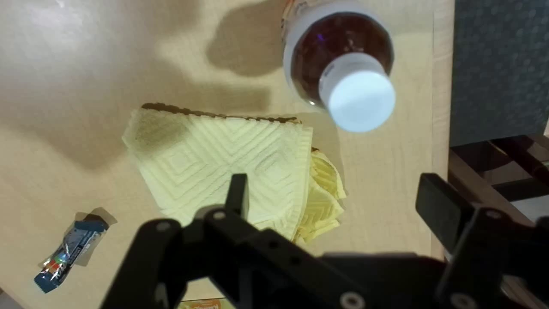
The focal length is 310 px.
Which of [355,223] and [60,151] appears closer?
[60,151]

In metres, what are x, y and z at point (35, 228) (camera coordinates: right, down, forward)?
(-0.361, 0.110, 0.472)

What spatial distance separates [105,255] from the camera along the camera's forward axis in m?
0.505

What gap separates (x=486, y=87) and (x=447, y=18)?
445mm

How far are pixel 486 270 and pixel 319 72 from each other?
11.8cm

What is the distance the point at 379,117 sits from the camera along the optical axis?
145 mm

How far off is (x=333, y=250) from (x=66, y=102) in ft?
1.376

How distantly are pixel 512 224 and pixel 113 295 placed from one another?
130mm

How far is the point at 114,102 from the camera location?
36.2cm

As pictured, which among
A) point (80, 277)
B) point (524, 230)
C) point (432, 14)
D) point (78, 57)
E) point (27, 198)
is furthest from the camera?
point (80, 277)

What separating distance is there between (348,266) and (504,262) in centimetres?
4.2

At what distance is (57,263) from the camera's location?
0.481 metres

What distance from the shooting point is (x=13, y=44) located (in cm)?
32.7

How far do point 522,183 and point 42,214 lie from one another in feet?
5.698

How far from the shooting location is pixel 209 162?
35.8 centimetres

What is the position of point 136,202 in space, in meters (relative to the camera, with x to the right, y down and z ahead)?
(-0.198, 0.066, 0.444)

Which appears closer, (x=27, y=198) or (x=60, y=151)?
(x=60, y=151)

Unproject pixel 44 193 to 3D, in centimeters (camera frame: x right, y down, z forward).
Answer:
(-32.1, 5.2, 43.5)

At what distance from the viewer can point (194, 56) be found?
33.4 centimetres

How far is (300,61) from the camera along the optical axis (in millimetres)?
178

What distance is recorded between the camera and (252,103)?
1.193 feet

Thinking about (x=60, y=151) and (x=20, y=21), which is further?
(x=60, y=151)

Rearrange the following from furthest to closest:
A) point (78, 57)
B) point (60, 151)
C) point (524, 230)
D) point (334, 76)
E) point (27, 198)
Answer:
point (27, 198)
point (60, 151)
point (78, 57)
point (334, 76)
point (524, 230)
